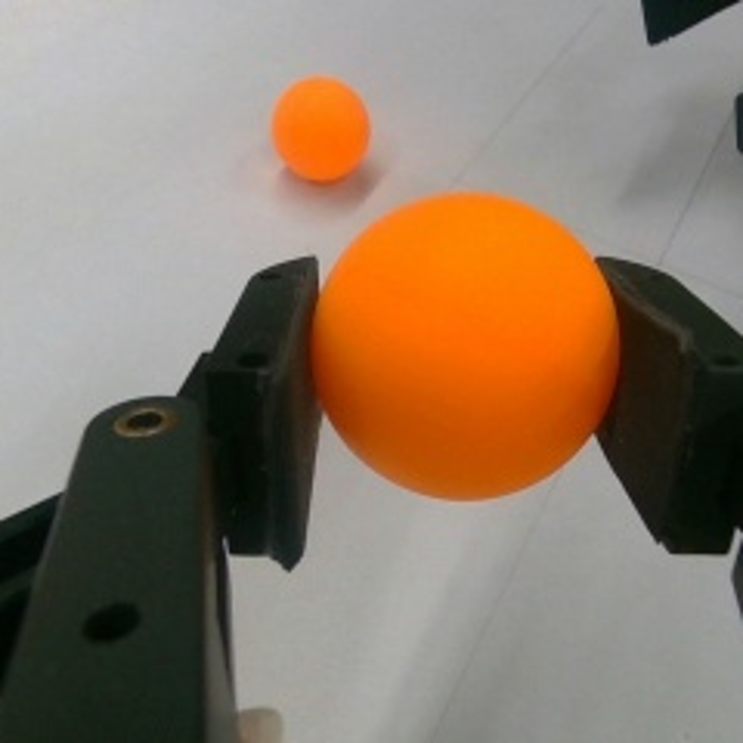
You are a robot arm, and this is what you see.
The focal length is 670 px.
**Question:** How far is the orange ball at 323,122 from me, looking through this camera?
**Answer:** 25.8 cm

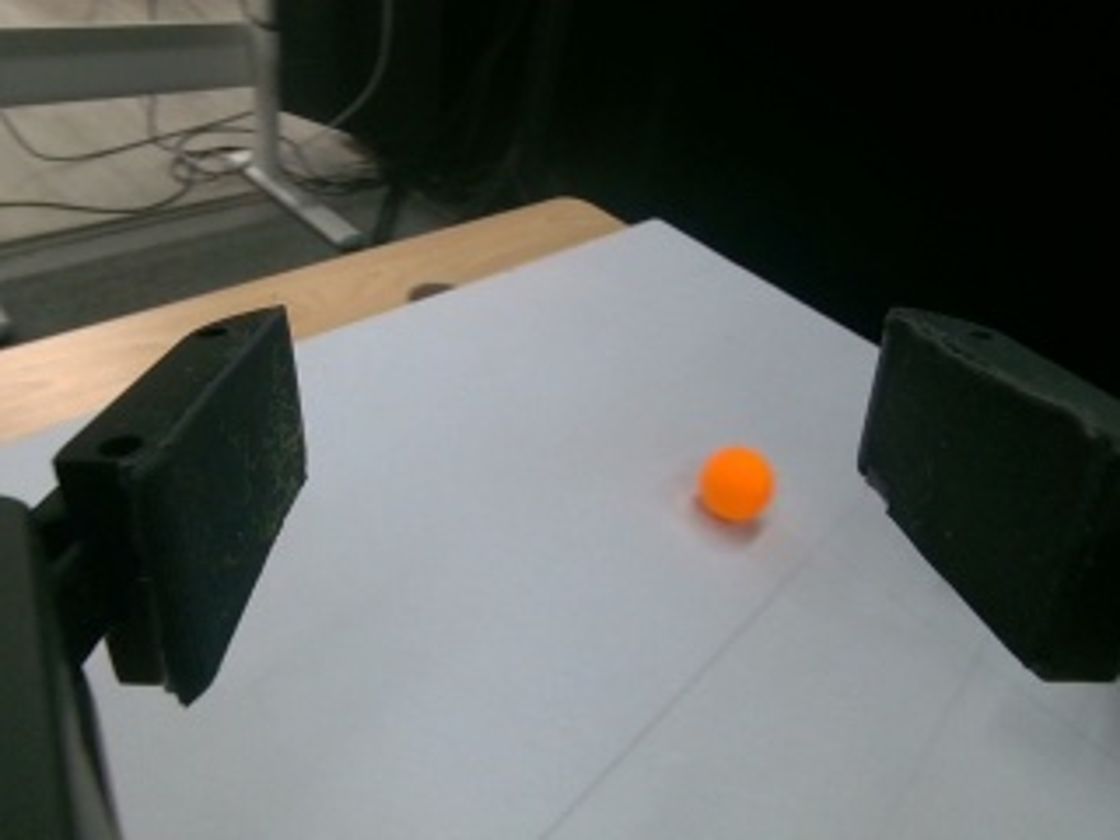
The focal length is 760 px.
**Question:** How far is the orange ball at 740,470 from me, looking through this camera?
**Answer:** 40.3 cm

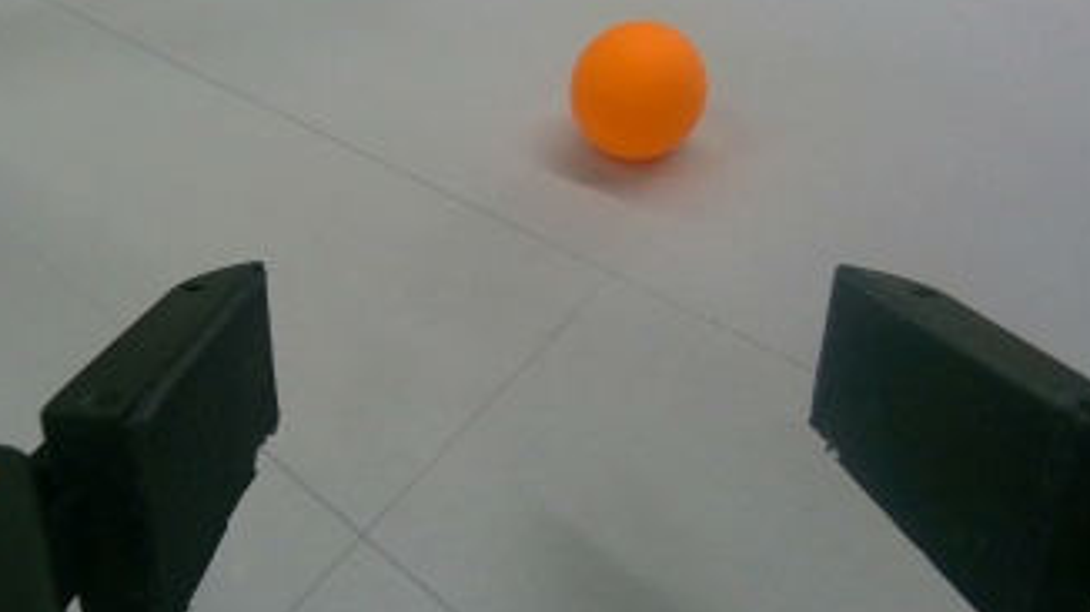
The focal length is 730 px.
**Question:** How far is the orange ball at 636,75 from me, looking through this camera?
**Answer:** 20.3 cm

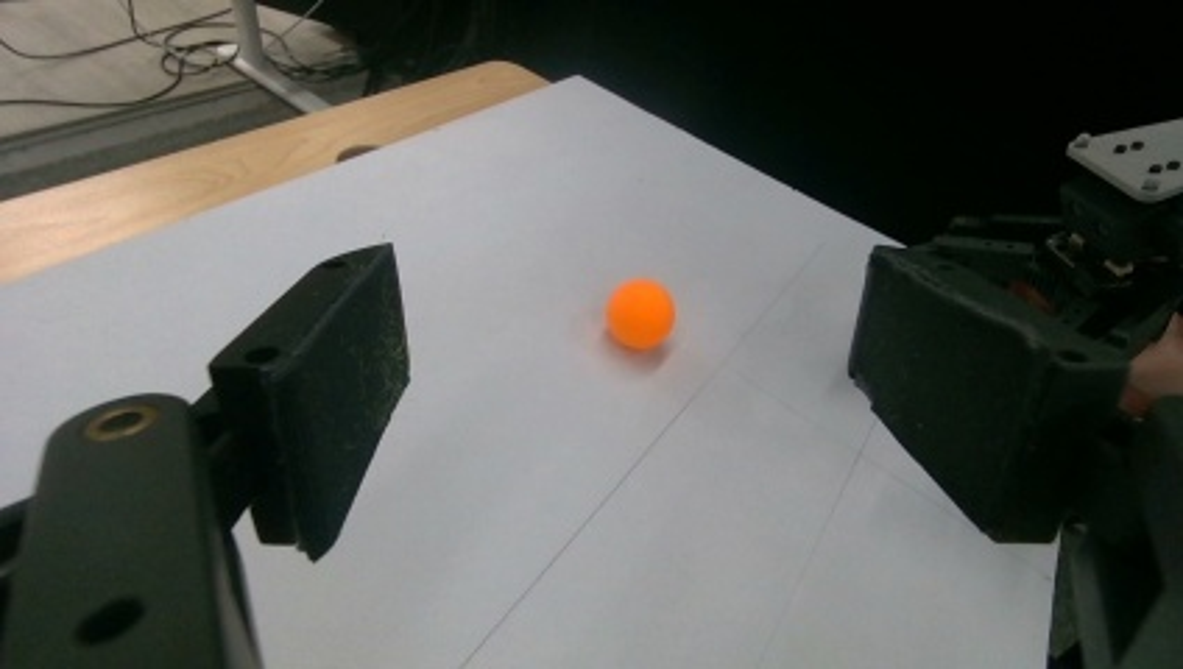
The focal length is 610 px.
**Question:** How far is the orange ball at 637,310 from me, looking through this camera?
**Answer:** 33.9 cm

